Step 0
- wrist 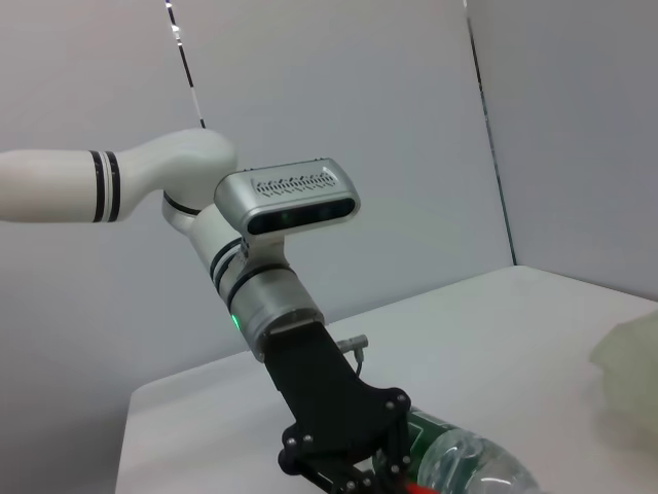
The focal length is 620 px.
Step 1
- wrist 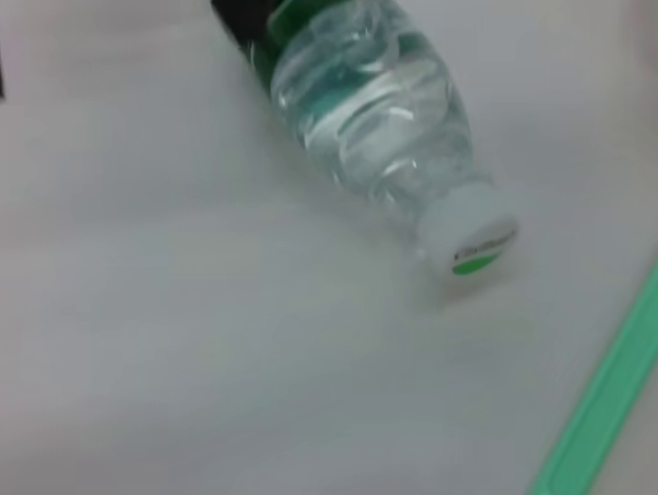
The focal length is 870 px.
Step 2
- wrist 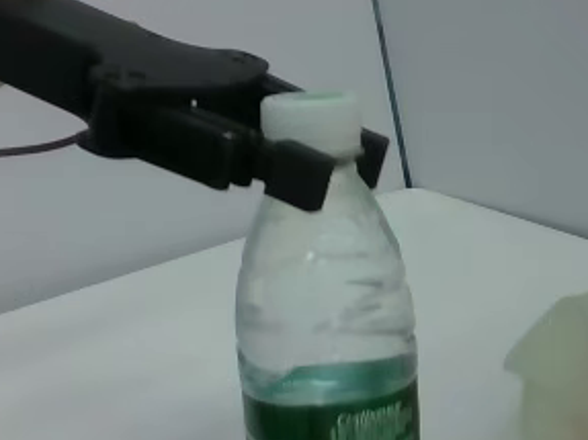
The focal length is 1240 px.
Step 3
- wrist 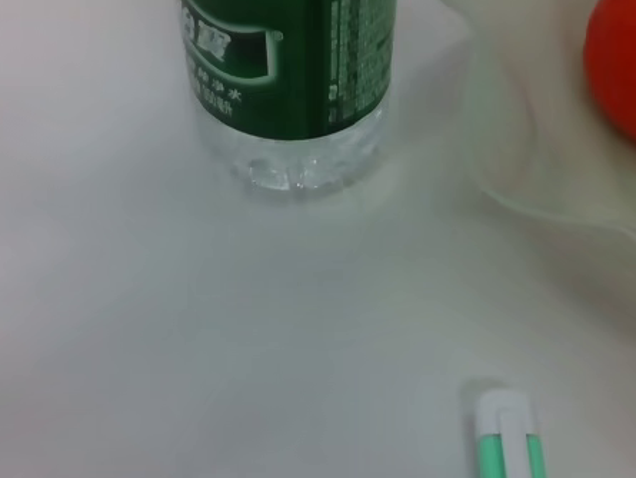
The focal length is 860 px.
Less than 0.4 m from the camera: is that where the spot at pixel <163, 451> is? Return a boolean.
true

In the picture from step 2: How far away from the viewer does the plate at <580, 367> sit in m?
0.511

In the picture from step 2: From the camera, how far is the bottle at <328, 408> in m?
0.395

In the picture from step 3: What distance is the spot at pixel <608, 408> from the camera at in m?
0.224

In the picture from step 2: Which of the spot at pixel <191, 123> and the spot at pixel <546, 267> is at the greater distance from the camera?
spot at pixel <546, 267>

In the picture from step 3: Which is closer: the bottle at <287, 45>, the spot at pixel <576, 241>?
bottle at <287, 45>

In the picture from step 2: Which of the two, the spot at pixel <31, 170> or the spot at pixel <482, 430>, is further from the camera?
spot at pixel <31, 170>

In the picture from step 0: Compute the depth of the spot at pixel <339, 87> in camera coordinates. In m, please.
0.856

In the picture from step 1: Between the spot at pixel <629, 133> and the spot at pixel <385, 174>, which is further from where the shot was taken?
spot at pixel <629, 133>

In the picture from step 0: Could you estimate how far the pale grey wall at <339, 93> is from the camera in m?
0.858

